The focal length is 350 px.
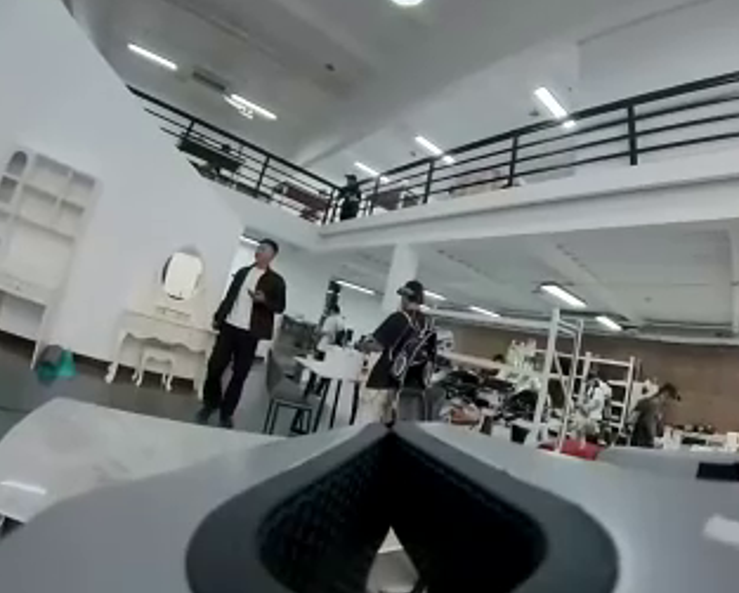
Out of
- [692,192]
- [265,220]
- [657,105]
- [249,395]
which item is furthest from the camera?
[265,220]

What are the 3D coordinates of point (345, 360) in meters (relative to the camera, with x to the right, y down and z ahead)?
(-0.237, 0.637, 3.555)

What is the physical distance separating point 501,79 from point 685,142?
3904mm

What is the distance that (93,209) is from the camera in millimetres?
3222

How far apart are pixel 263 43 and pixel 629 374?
1027.6 centimetres

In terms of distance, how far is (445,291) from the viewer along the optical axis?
6.683m

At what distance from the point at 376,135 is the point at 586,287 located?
5834 millimetres

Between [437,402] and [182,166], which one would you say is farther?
[182,166]

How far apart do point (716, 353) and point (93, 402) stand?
9565mm

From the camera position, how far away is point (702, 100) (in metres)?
2.319

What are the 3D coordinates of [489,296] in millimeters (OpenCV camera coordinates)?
(2280, 26, 6544)

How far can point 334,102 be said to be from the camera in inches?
298.34

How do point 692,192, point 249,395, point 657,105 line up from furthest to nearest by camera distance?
point 249,395 > point 657,105 > point 692,192

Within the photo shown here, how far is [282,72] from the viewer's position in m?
6.879

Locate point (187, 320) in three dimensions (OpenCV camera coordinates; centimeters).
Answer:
(-207.7, 30.0, 389.5)

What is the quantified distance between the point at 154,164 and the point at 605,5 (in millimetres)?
6244

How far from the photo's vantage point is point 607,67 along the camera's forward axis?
4010mm

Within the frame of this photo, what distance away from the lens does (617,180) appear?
98.74 inches

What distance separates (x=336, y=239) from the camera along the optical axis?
6.187m

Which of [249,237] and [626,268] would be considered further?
[249,237]

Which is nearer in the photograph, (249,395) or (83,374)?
(83,374)

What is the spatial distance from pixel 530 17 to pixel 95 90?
593.0 centimetres

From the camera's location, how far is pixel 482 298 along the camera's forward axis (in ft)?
21.536
